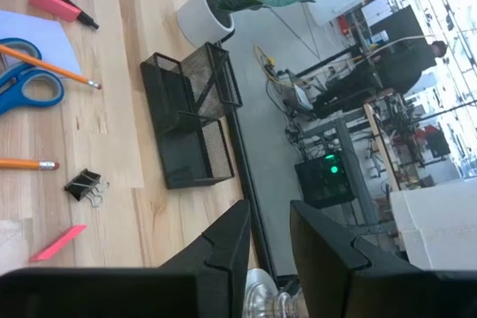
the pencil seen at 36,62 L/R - left
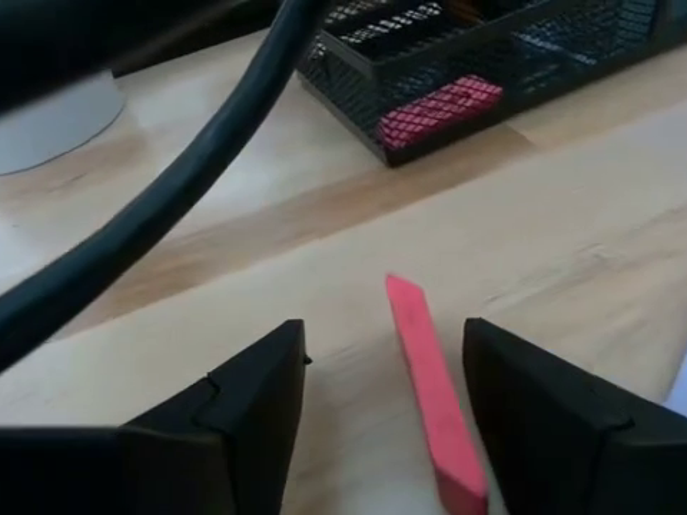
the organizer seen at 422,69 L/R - right
